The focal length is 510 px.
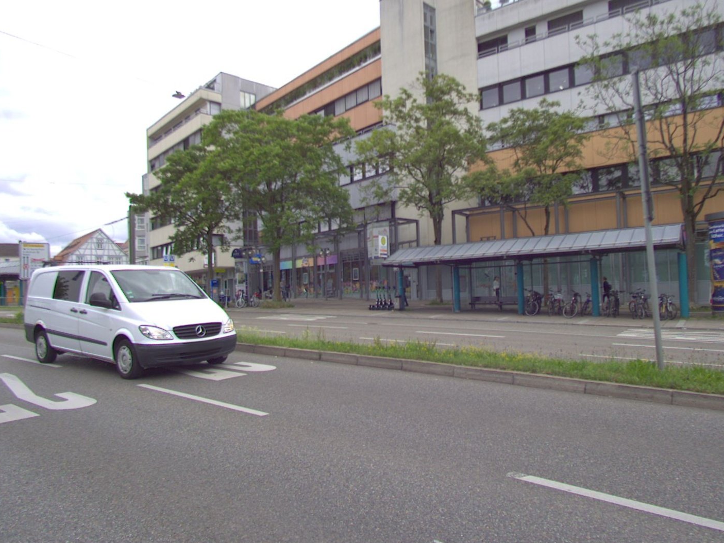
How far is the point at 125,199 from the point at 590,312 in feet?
97.0

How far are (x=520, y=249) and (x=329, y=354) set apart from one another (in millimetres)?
15701

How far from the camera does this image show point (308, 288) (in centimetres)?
4895

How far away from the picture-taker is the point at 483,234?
116 ft

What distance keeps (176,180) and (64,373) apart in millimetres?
28212

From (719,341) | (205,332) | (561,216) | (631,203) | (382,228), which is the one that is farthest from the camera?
(382,228)

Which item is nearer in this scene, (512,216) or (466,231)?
(512,216)

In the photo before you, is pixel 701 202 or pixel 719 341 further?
pixel 701 202

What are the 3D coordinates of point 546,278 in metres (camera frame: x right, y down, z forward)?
(10.03, 0.38, 27.69)

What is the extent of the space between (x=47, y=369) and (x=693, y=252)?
84.5 feet

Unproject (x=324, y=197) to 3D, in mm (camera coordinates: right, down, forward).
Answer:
(-2345, -4520, 32344)

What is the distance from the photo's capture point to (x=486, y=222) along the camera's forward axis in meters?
35.1

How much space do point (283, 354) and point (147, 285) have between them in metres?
3.36

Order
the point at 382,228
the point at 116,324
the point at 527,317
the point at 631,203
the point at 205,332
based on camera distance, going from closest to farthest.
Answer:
the point at 116,324 < the point at 205,332 < the point at 527,317 < the point at 631,203 < the point at 382,228

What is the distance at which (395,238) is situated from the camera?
119 feet

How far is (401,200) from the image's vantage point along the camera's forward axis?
35989 mm

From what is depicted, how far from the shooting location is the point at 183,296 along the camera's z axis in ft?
33.5

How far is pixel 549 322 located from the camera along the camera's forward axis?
67.7 ft

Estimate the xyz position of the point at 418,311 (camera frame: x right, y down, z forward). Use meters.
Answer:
(3.06, 2.11, 27.79)

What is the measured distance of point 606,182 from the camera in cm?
3349

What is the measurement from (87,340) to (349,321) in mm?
15855

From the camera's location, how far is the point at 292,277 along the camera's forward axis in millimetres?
46304

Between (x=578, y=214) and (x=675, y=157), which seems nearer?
(x=675, y=157)
